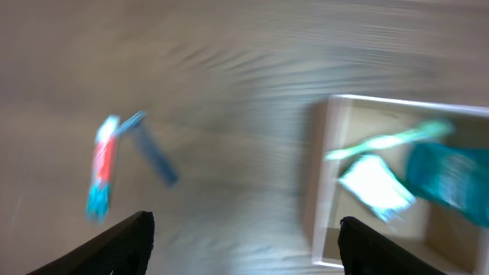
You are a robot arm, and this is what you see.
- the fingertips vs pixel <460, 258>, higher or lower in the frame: higher
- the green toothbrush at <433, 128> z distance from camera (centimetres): 35
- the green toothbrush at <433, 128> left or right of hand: right
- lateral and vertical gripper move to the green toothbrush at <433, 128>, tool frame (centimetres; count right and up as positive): 27, -7
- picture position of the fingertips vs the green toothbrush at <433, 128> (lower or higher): lower
